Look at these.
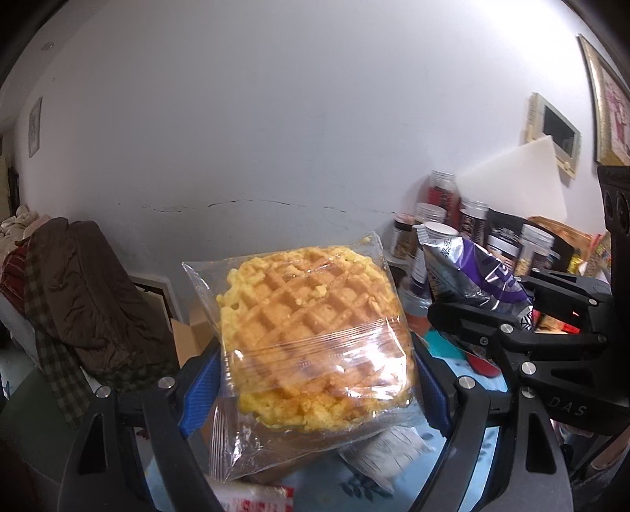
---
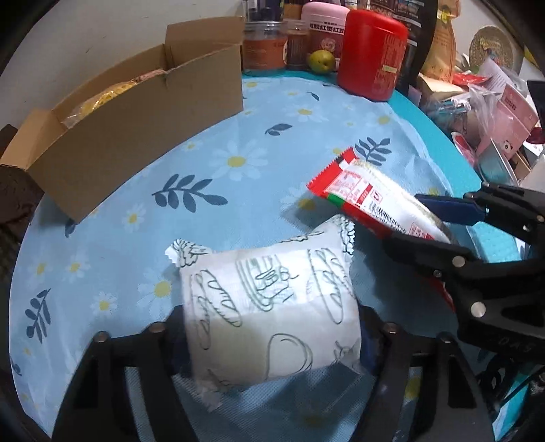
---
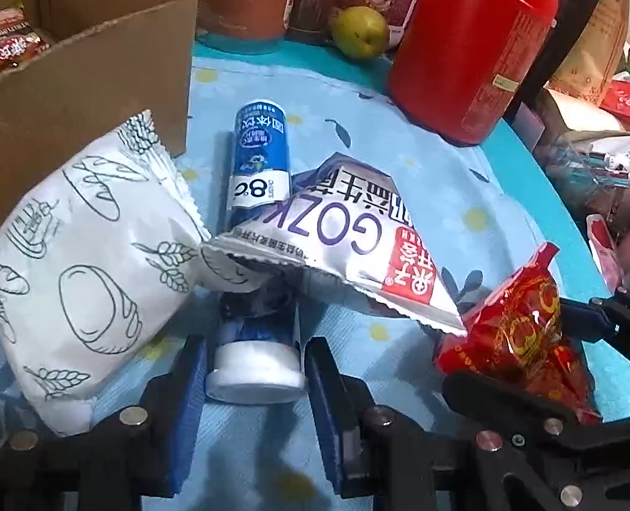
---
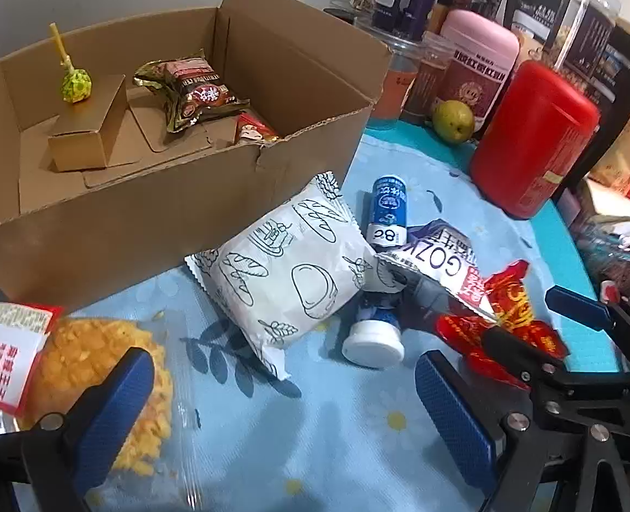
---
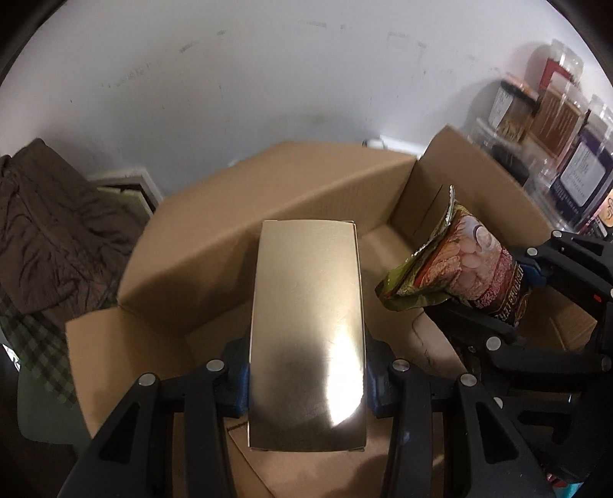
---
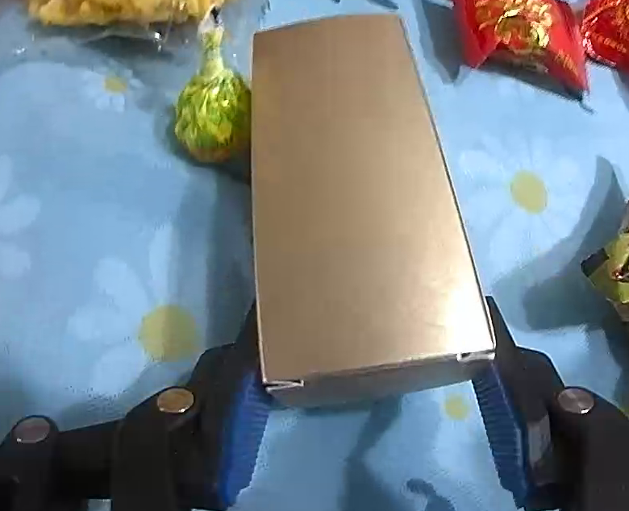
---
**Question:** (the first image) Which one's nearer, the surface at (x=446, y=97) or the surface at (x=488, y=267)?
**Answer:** the surface at (x=488, y=267)

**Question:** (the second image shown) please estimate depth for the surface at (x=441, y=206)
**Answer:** approx. 10.8 cm

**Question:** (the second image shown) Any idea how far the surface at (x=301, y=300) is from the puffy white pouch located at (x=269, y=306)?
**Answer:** approx. 1.2 cm

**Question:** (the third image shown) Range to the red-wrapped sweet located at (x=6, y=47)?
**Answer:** approx. 13.7 cm

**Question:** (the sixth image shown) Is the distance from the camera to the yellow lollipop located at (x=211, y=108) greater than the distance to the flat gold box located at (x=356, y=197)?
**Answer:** yes

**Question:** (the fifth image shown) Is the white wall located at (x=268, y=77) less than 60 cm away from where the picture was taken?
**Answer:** yes

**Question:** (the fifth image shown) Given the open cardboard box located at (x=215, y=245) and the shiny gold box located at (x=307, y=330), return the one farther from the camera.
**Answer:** the open cardboard box

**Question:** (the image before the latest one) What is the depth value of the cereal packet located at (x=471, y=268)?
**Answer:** approx. 8.3 cm

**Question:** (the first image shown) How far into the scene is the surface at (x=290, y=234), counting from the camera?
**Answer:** approx. 59.4 cm

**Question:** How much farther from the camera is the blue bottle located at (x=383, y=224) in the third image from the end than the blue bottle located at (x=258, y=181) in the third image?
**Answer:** 7.7 cm

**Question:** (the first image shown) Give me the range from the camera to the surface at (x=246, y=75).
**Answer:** approx. 42.1 cm

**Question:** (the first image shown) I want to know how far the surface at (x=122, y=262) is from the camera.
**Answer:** approx. 76.3 cm

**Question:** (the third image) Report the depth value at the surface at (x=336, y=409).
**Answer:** approx. 8.4 cm

